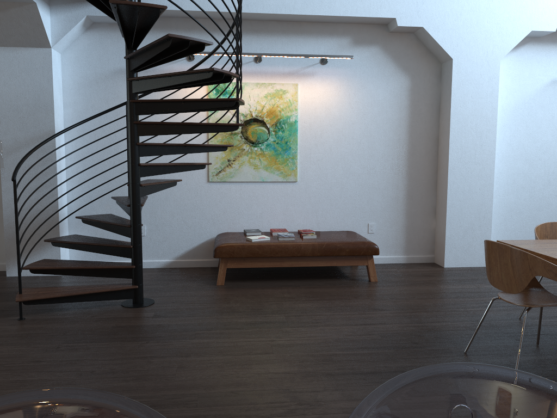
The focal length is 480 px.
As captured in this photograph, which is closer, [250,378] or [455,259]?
[250,378]

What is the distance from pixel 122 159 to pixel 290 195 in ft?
6.82

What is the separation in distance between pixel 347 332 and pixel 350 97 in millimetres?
3258

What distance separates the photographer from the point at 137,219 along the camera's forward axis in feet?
14.4

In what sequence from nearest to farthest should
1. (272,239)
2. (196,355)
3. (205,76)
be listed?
1. (196,355)
2. (205,76)
3. (272,239)

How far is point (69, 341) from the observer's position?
3.57 m

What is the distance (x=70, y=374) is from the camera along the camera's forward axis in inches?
119

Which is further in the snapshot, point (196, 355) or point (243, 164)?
point (243, 164)

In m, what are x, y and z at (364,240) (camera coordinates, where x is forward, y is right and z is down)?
(5.38, 0.96, 0.35)

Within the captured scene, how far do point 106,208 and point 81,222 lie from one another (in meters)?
0.34

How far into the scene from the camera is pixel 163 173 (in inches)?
183

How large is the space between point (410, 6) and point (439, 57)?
0.75 meters

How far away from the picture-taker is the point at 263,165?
5.95 meters

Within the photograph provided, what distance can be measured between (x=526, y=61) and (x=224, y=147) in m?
4.15

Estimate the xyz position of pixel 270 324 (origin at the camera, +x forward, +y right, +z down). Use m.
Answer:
(3.95, -0.07, 0.95)

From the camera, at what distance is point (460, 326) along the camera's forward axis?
3.93m

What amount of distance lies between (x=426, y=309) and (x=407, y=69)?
3.14 meters

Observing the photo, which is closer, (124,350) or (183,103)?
(124,350)

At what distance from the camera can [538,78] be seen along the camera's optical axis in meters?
6.22

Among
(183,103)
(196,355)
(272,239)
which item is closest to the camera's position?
(196,355)

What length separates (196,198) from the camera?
592cm

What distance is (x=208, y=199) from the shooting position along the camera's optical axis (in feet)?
19.5

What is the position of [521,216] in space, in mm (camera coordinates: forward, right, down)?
(6398, 3221, 97)
